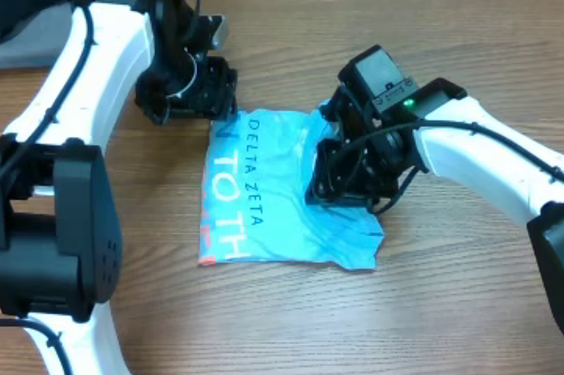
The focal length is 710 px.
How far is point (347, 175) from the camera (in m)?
0.795
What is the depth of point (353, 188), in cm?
79.3
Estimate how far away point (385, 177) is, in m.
0.773
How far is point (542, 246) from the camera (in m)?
0.477
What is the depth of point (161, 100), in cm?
80.7
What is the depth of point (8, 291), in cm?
51.0
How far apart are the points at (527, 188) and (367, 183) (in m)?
0.285
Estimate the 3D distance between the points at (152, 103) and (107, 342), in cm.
29.2
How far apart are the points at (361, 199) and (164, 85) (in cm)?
25.0
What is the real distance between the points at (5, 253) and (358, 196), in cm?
39.9
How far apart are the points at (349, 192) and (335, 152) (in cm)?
5.0
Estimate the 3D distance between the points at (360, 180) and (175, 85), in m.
0.225
